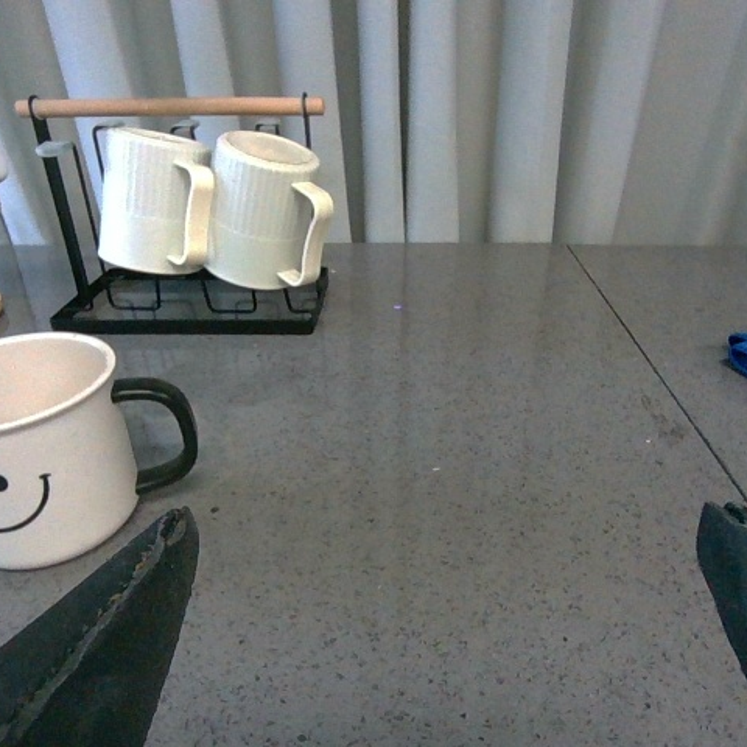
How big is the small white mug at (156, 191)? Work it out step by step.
Real span ~ 10.1 cm
Edges: (152, 272), (160, 132)
Apparent span = sqrt((160 - 152)**2 + (272 - 132)**2) = 140 px
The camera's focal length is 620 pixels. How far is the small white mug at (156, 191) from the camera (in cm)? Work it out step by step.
Distance = focal length * real span / apparent span = 620 * 10.1 / 140 = 44.7 cm
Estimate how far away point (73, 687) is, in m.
0.07
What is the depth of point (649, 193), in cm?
72.4
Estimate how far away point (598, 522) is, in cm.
32.2
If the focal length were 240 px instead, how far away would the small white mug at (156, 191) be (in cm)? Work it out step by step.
Distance = focal length * real span / apparent span = 240 * 10.1 / 140 = 17.3 cm
